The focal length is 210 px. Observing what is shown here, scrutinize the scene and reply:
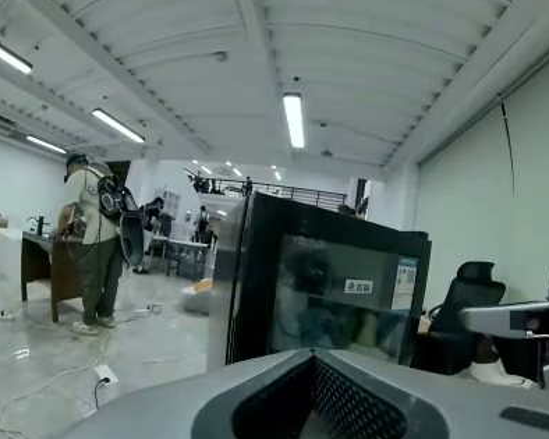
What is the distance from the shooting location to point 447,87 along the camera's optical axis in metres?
1.581

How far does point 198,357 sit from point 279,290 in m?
1.777

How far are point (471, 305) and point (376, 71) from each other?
2.319 m

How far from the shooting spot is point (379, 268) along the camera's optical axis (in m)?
0.310

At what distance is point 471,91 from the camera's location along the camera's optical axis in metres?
1.251

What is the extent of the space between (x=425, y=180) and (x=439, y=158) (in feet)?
1.277

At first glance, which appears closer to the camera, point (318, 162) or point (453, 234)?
point (453, 234)

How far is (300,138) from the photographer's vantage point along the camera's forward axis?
9.542ft

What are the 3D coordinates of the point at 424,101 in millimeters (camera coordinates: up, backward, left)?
(1453, -1936, -1673)

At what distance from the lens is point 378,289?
308 mm

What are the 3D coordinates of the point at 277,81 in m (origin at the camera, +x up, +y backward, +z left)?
(1.598, -2.255, 0.003)

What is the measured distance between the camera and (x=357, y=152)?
11.656 ft

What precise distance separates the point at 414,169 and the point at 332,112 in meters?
1.484

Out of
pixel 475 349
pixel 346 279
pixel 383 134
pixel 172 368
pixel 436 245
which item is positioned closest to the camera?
pixel 346 279

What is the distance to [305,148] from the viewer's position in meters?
3.843

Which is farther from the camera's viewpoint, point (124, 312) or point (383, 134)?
point (383, 134)

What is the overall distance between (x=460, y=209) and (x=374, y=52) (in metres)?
1.792

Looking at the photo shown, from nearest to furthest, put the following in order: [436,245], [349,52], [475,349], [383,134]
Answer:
1. [475,349]
2. [349,52]
3. [436,245]
4. [383,134]

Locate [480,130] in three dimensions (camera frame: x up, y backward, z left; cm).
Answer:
(95.9, -141.4, -194.5)

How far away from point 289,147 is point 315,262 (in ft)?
12.958

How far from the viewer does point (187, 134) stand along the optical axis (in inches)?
149.45

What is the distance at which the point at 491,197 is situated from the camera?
1234 mm

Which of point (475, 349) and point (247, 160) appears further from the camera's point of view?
point (247, 160)
